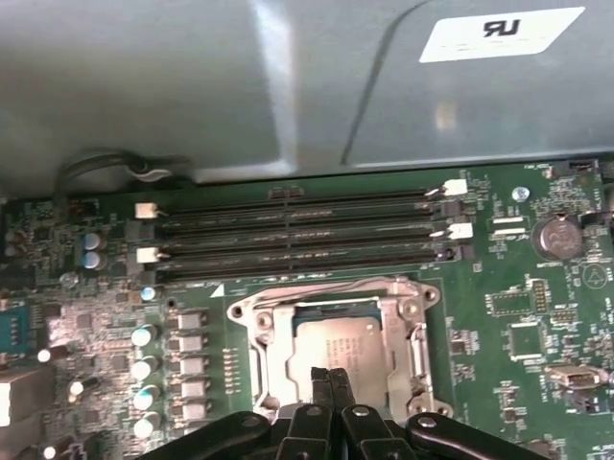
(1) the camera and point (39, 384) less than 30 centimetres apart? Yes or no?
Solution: Yes.
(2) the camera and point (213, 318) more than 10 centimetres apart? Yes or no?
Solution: Yes.
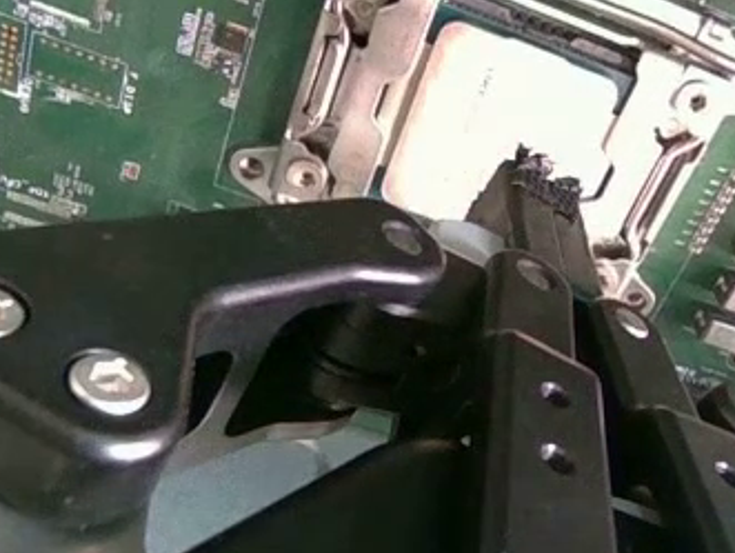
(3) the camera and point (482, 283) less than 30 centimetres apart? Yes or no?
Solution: Yes.
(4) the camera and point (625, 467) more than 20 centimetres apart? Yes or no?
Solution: No.
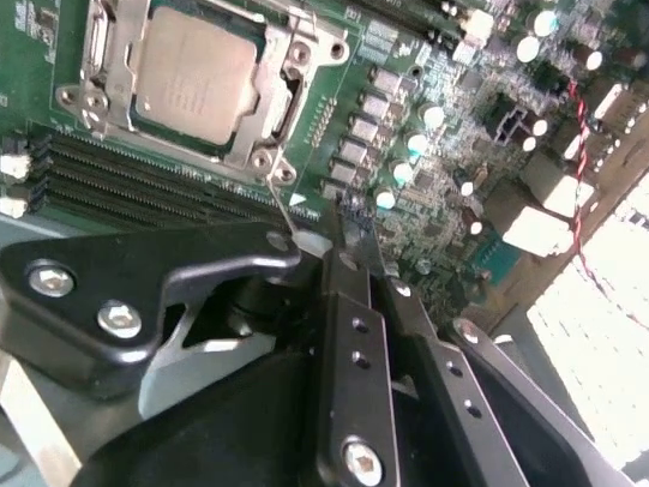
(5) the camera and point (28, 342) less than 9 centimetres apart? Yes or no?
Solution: Yes.
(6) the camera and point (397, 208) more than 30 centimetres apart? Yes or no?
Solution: No.
